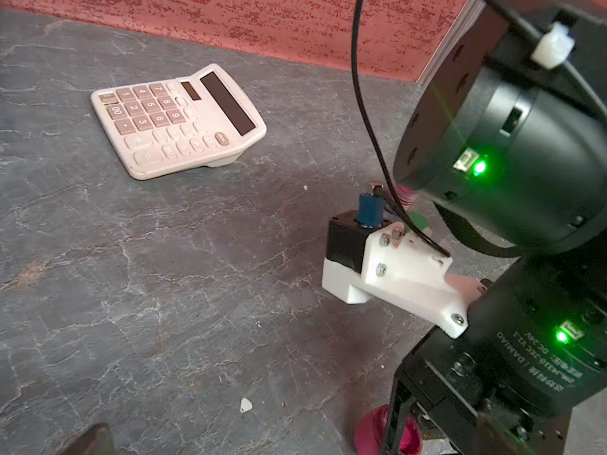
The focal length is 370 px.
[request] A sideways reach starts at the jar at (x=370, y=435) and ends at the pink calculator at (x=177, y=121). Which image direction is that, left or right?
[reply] Left.
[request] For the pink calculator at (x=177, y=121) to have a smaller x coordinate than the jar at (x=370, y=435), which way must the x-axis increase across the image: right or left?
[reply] Right.
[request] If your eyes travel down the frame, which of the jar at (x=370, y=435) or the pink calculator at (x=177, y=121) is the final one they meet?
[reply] The jar.
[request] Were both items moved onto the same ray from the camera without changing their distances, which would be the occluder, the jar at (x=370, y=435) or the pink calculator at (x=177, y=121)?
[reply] The jar.
